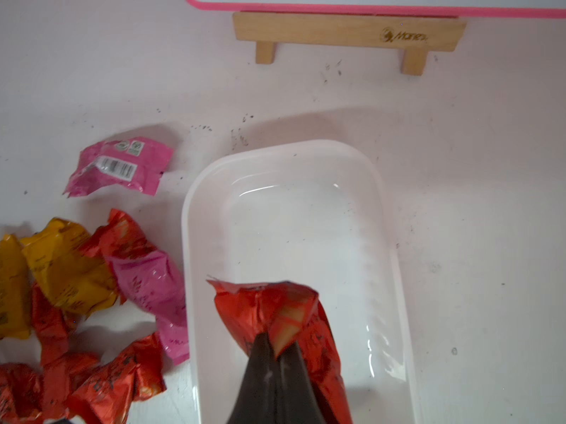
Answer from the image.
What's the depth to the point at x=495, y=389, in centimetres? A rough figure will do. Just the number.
22
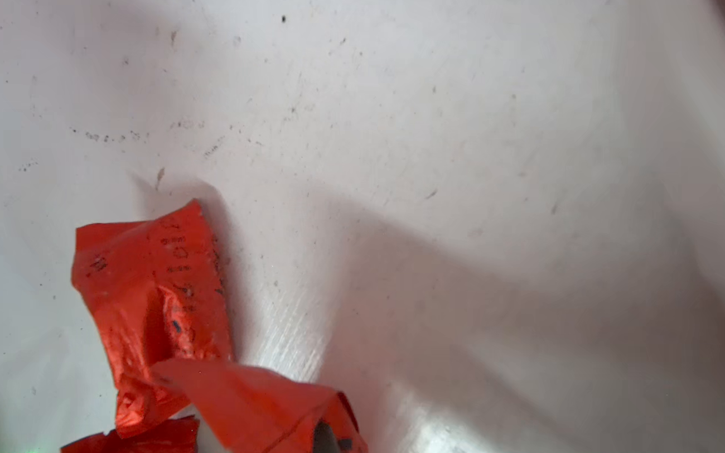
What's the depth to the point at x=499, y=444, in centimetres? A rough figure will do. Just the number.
12
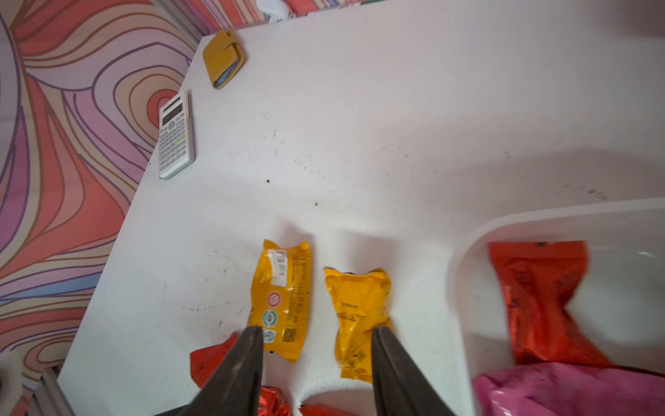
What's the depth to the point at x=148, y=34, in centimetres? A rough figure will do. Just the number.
50
